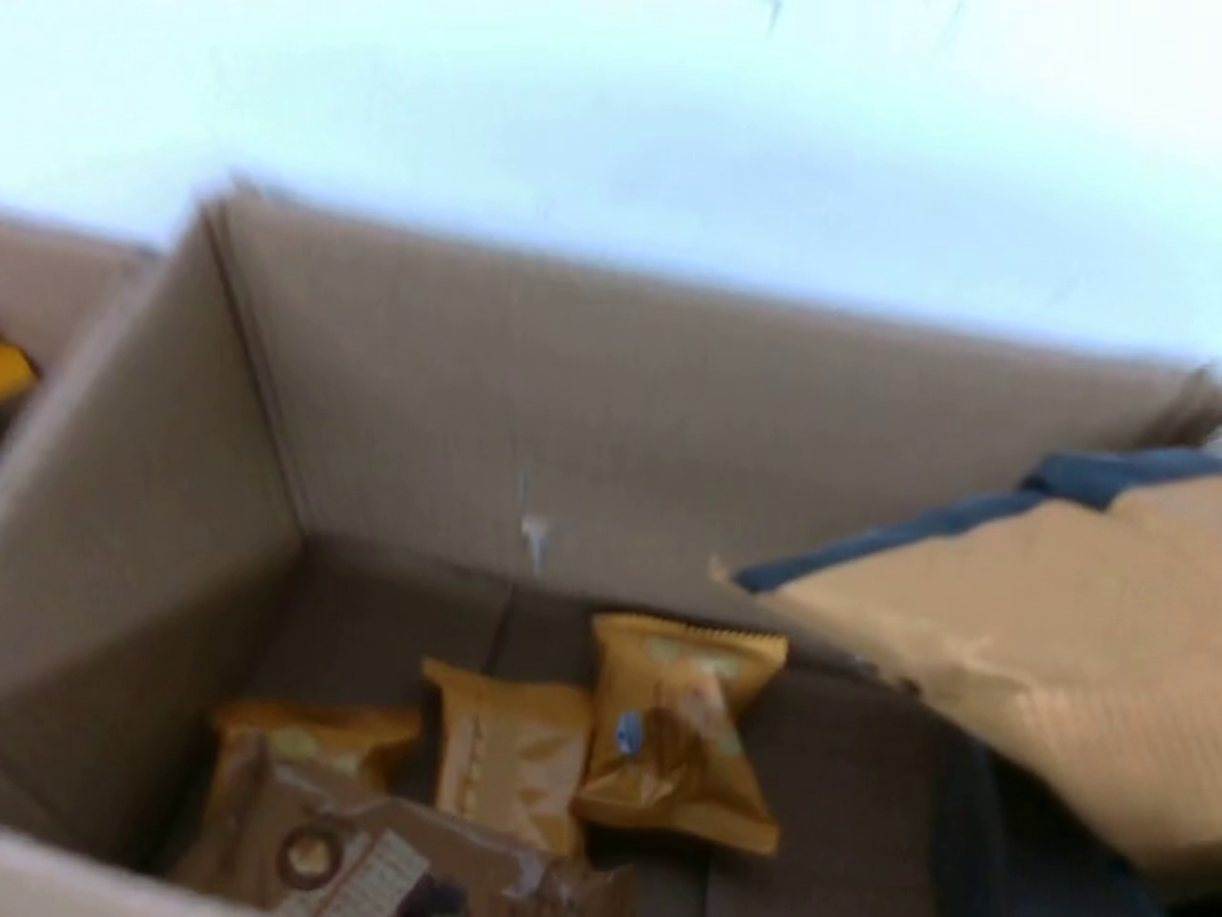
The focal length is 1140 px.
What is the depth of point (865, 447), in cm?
33.5
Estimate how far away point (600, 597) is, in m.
0.43
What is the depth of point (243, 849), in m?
0.33
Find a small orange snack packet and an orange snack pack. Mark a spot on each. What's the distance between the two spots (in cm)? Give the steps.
Small orange snack packet: pixel (516, 746), depth ≈ 36.6 cm
Orange snack pack: pixel (363, 744), depth ≈ 35.7 cm
Difference across the image ≈ 4.7 cm
Depth difference = 36.6 − 35.7 = 0.9 cm
Total distance = √(difference across the image² + depth difference²) = √(4.7² + 0.9²) = 4.8 cm
